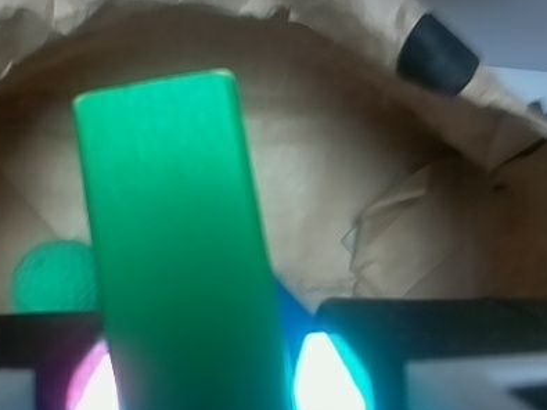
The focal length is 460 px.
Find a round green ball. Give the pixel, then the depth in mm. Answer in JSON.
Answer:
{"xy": [51, 279], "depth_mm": 164}

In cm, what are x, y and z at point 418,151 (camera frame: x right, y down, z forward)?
(7.0, -2.5, 22.8)

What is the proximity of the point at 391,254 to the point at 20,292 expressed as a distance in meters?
0.163

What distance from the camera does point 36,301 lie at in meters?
0.161

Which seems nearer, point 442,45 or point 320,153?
point 442,45

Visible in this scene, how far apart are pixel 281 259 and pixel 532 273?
0.358ft

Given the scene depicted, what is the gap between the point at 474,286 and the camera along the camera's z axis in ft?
0.741

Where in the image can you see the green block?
[173,270]

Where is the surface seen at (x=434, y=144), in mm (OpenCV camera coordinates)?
(77, -29, 229)

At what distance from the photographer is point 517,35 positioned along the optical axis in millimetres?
204

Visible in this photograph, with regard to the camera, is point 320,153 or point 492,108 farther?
point 320,153

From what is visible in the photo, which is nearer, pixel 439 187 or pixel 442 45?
pixel 442 45

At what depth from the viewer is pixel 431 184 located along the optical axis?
226 mm

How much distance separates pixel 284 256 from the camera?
0.219 metres

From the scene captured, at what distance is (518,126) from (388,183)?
4.33 inches

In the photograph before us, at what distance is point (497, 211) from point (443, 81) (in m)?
0.127

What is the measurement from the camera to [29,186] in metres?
0.198

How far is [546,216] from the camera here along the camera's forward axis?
0.136 meters

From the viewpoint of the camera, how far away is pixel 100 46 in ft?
0.579
